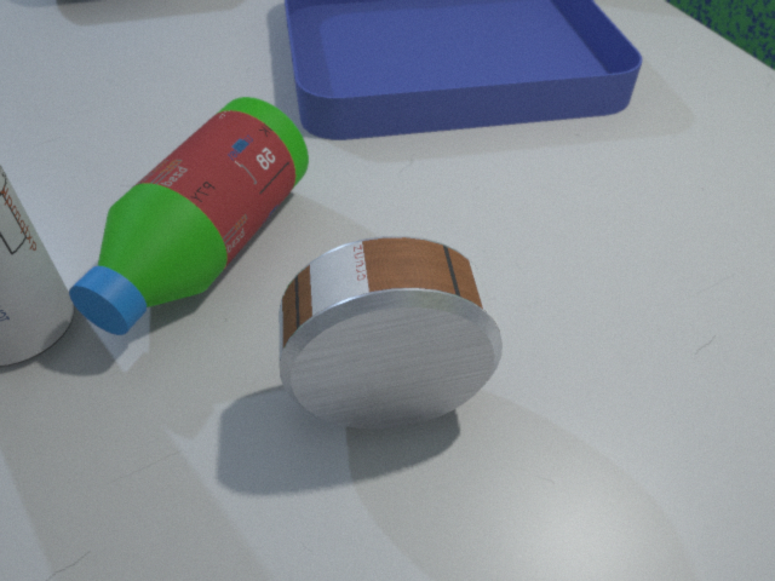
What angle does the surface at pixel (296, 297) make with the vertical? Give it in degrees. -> 37 deg
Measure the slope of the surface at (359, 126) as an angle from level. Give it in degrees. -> 90 deg
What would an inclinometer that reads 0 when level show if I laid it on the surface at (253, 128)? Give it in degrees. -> 24 deg
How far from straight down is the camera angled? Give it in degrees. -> 43 deg
